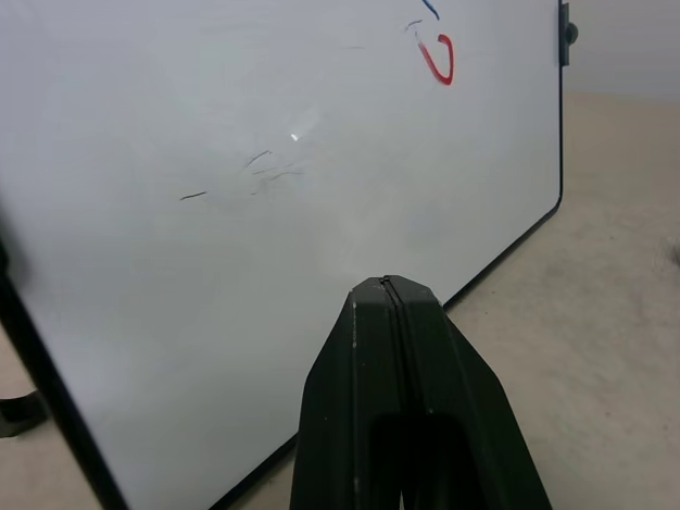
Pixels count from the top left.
* **nearer to lens (the point at (625, 287) / the point at (431, 331)):** the point at (431, 331)
* **nearer to lens (the point at (19, 291) / the point at (266, 468)):** the point at (19, 291)
* **dist the point at (625, 287) to the point at (240, 492):** 20.3 centimeters
* **camera distance the point at (240, 492) minus the point at (159, 492):** 2.1 centimeters
* **lens-to-point at (175, 270) distance:** 11.1 centimeters
